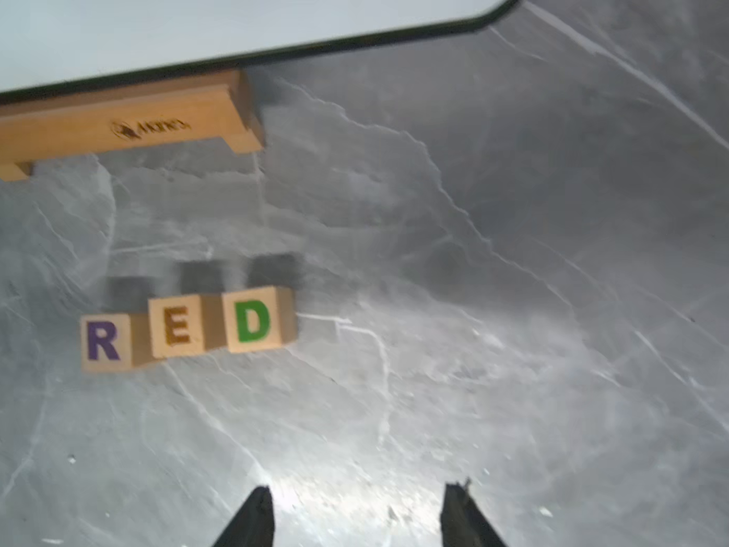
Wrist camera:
<question>I need to point straight at the wooden stand at x=197, y=107. How much left/right, how much up/down?</question>
<answer>6.6 cm to the left and 9.2 cm up to line up with the wooden stand at x=197, y=107.</answer>
<question>What is the forward (approach-axis) distance from the jaw tips to the light-wood letter block at x=259, y=312?</question>
<answer>Roughly 9.7 cm ahead of the tips.</answer>
<question>Is the robot's tool lined up with the light-wood letter block at x=259, y=312, allowing 2 cm of error? (yes/no)</question>
<answer>no</answer>
<question>Tell me how much farther the gripper must advance to line up with the wooden stand at x=197, y=107.</question>
<answer>Close to 11.3 cm.</answer>
